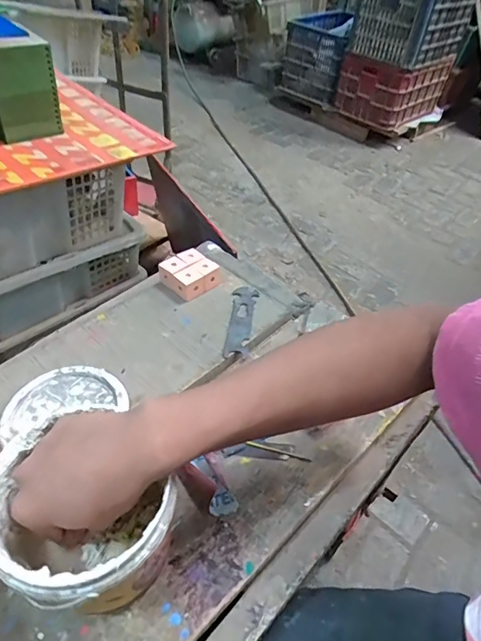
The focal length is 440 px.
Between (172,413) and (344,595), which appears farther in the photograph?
(344,595)

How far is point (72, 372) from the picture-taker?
509 millimetres

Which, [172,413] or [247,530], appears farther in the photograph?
[247,530]

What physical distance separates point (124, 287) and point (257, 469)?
52.6cm

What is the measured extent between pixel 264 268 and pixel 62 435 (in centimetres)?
148.2

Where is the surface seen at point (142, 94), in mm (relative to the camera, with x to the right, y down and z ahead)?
(-335, -770, 1512)

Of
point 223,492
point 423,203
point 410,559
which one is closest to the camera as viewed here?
point 223,492

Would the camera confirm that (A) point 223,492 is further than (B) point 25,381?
No

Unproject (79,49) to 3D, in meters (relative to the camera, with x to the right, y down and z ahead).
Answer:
(-0.435, -0.730, 1.194)

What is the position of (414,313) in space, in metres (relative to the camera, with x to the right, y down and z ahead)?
(0.138, -0.006, 0.351)

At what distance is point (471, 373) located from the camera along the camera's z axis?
0.948 feet

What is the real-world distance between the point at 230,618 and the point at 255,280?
43.2cm

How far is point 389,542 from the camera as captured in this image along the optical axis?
103.0 centimetres

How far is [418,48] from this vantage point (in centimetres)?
228.2

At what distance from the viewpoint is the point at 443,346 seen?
0.309 m

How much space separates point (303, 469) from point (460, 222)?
6.960 feet

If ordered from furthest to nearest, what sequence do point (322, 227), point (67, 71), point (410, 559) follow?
point (322, 227), point (67, 71), point (410, 559)

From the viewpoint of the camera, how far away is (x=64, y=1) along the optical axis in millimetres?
2219

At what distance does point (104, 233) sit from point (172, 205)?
0.250m

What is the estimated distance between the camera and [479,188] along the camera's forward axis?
2.490 metres

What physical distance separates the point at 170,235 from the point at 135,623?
3.097 feet

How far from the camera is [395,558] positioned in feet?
3.306

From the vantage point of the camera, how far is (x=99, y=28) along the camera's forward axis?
1.184 m
